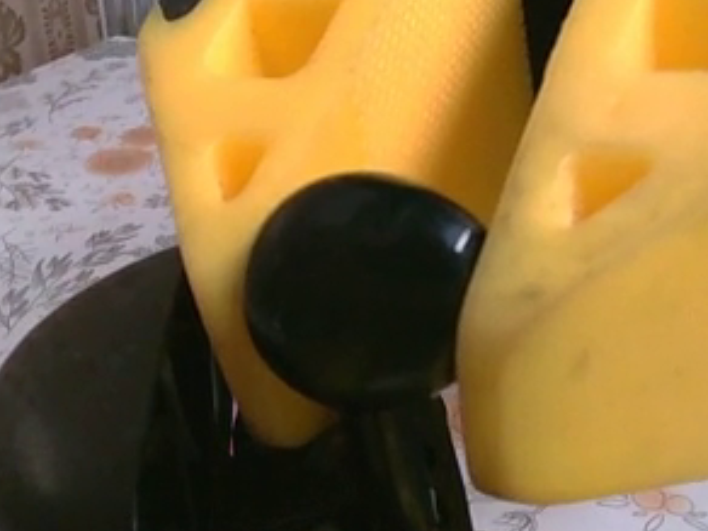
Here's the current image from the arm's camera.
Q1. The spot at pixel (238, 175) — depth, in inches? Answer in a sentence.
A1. The spot at pixel (238, 175) has a depth from the camera of 2.8 in.

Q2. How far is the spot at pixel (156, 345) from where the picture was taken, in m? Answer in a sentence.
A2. The z-distance from the camera to the spot at pixel (156, 345) is 0.072 m.

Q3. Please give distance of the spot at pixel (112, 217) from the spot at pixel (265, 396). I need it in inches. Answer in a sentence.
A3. The spot at pixel (112, 217) and the spot at pixel (265, 396) are 17.8 in apart.

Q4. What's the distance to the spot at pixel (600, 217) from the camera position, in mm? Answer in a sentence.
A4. In camera coordinates, the spot at pixel (600, 217) has a depth of 54 mm.

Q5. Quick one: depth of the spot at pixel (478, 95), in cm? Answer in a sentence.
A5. The spot at pixel (478, 95) appears at a camera distance of 9.2 cm.

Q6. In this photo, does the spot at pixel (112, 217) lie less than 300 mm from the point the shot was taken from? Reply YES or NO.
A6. NO

